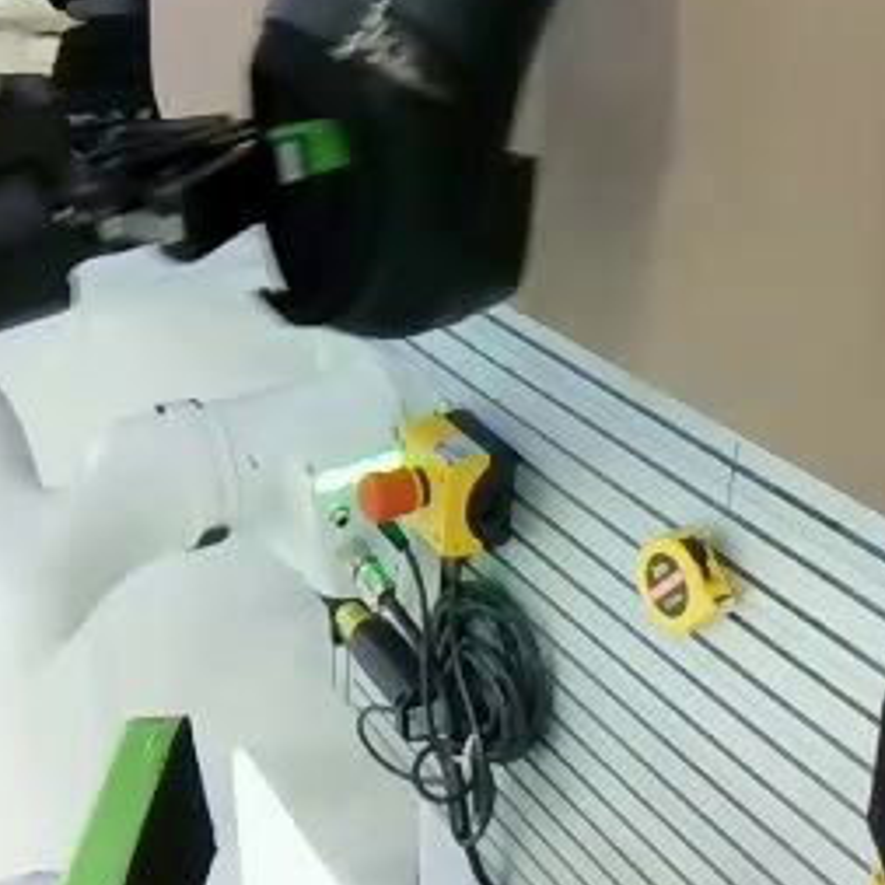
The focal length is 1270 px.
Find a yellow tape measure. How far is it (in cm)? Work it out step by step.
Location: (683, 585)
Opposite edges: (660, 536), (703, 624)
Apparent span = sqrt((703 - 660)^2 + (624 - 536)^2) = 98 px
Actual span: about 5.7 cm
Depth = focal length * actual span / apparent span = 1270 * 5.7 / 98 = 73.9 cm
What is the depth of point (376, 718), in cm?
115.5
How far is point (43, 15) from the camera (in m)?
1.777
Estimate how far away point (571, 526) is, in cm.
86.0
